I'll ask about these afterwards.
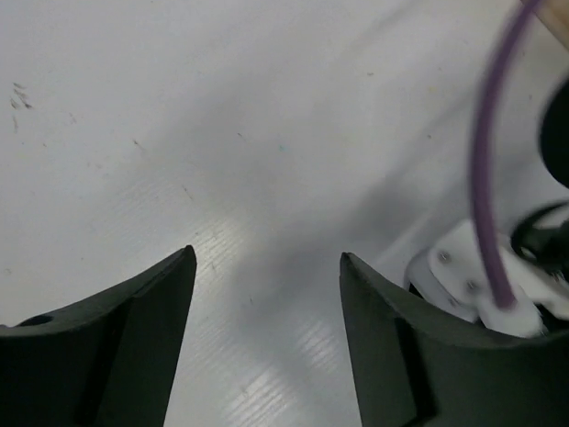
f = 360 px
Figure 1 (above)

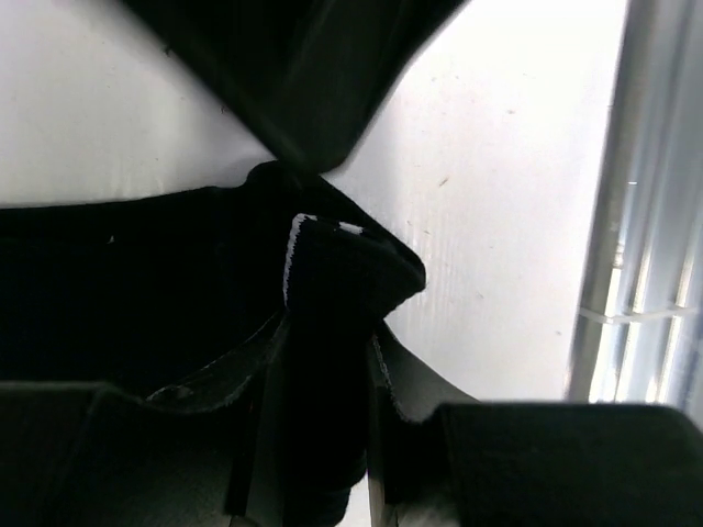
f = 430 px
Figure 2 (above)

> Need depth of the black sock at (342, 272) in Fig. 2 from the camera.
122 mm
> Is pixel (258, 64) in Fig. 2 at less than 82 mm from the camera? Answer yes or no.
Yes
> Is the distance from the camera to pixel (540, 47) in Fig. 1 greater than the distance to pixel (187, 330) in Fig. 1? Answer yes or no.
Yes
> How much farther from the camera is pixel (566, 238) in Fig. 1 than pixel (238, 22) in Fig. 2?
140 mm
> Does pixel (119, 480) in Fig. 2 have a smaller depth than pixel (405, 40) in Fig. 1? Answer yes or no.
Yes
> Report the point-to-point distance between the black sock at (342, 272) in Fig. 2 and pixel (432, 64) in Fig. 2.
86 mm
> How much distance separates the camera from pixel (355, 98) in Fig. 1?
315 mm
